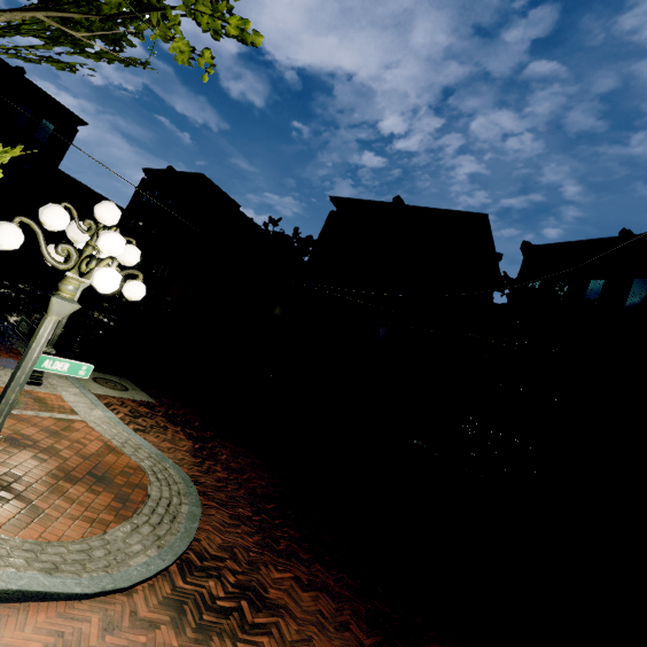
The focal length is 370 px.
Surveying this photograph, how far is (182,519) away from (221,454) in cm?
372

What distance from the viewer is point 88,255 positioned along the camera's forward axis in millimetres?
3657

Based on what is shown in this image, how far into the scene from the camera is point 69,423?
7.25 meters

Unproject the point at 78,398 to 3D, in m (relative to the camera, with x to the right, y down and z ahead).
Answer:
(-5.78, 1.76, 8.67)

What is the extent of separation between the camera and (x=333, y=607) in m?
5.54

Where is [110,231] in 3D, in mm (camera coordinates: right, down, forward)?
(-2044, -892, 3515)

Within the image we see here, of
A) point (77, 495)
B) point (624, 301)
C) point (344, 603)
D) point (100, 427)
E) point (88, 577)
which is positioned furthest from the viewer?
point (624, 301)

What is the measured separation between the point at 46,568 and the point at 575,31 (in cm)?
10885

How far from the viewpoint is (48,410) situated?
7.46m

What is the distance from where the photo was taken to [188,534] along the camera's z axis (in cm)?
560

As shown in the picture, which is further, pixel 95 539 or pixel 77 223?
pixel 95 539

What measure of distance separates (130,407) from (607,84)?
101 m

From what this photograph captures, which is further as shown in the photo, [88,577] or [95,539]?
[95,539]

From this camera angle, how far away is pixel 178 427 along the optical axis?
33.5 feet

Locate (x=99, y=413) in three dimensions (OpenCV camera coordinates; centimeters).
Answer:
(-509, 203, 835)

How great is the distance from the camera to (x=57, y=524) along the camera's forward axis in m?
4.64

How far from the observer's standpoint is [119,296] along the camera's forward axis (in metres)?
36.2

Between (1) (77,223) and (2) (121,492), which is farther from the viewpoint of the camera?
(2) (121,492)

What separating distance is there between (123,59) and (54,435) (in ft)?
20.0

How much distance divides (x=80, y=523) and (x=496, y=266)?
28.3m

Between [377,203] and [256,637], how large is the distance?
24942 millimetres

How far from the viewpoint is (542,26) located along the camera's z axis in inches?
3066

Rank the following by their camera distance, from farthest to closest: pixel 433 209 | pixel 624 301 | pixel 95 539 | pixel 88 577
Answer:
pixel 433 209 → pixel 624 301 → pixel 95 539 → pixel 88 577
